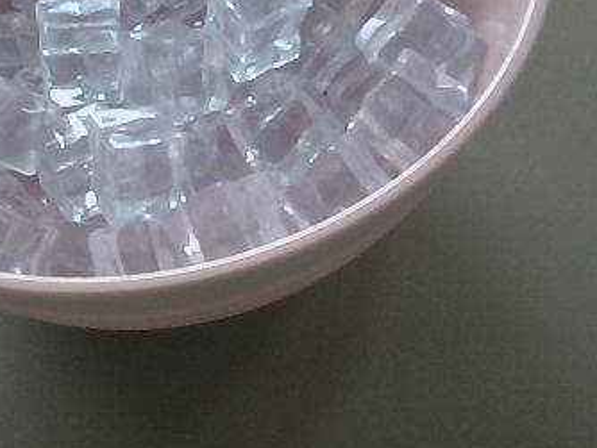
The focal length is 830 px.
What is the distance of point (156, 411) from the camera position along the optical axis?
24.5 centimetres

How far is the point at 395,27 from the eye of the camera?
223mm

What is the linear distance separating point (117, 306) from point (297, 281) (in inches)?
1.79

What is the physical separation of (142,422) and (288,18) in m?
0.126

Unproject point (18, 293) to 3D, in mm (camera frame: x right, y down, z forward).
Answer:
(-55, 14, 158)

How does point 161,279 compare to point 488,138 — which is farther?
point 488,138

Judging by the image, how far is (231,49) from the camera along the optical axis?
23.5 cm

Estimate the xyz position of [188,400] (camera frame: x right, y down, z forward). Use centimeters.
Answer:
(-3.3, 5.2, 24.6)

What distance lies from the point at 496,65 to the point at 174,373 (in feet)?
0.419

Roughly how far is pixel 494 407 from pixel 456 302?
0.033m

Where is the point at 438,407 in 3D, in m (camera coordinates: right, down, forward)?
(0.040, 0.053, 0.248)

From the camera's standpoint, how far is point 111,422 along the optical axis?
0.797 feet

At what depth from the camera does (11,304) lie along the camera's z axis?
0.178 metres

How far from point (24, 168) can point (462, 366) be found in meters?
0.139

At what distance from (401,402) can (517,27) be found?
0.367 ft

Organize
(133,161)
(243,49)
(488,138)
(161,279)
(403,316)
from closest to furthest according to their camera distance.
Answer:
(161,279) < (133,161) < (243,49) < (403,316) < (488,138)

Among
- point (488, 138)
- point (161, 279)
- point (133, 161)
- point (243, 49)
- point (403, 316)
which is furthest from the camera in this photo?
point (488, 138)

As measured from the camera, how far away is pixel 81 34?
24.0 centimetres

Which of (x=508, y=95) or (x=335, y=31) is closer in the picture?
(x=335, y=31)

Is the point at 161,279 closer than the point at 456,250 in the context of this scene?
Yes

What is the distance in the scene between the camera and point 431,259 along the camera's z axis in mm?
269

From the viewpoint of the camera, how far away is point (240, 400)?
24.7cm

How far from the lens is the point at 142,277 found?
6.13 inches
